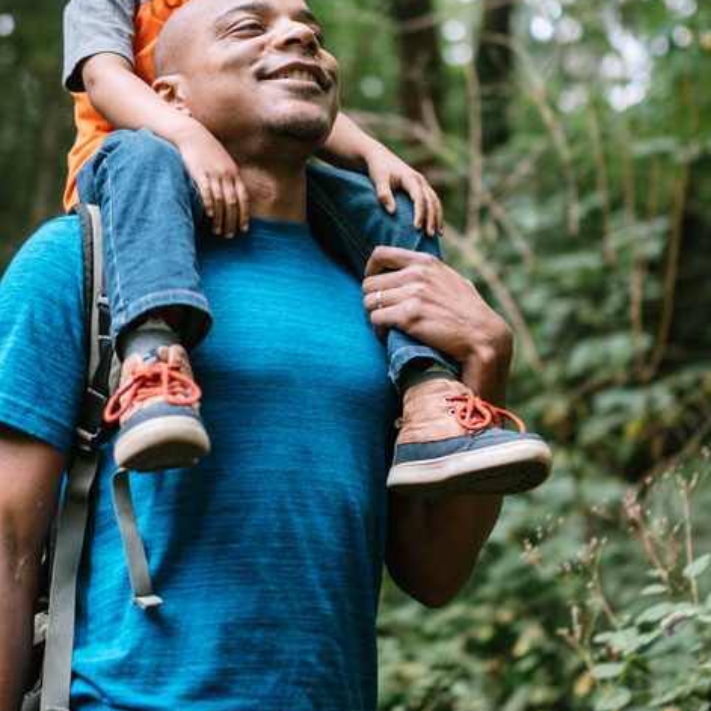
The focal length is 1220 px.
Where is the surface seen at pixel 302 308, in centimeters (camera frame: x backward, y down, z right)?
(-198, -8, -9)

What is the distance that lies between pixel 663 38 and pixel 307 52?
527cm

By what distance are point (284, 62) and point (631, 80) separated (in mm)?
4319

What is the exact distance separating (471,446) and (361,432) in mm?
182

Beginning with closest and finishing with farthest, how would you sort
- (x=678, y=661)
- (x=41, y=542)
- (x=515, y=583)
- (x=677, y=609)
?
(x=41, y=542)
(x=677, y=609)
(x=678, y=661)
(x=515, y=583)

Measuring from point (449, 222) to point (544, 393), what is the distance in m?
1.74

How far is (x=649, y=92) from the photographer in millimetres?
7308

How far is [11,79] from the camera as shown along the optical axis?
7.35 m

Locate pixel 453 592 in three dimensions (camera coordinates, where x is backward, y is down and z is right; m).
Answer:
(-2.14, 0.41, 0.17)

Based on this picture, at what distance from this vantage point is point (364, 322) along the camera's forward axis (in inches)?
81.8

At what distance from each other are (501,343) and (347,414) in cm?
34

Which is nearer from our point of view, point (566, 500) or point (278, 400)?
point (278, 400)

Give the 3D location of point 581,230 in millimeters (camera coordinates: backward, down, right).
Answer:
(-6694, -683, 1227)

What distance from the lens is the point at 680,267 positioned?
773 cm

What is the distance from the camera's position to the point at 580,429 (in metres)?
5.73

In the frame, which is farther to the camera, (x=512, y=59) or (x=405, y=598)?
(x=512, y=59)

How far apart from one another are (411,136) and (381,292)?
5.20 metres

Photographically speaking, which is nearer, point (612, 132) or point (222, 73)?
point (222, 73)

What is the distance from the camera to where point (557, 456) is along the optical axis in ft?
17.3

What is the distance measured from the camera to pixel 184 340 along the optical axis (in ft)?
6.01

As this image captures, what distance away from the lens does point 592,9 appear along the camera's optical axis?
6.50m

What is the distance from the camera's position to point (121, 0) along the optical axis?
256cm

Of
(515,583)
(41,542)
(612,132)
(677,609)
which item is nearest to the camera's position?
(41,542)
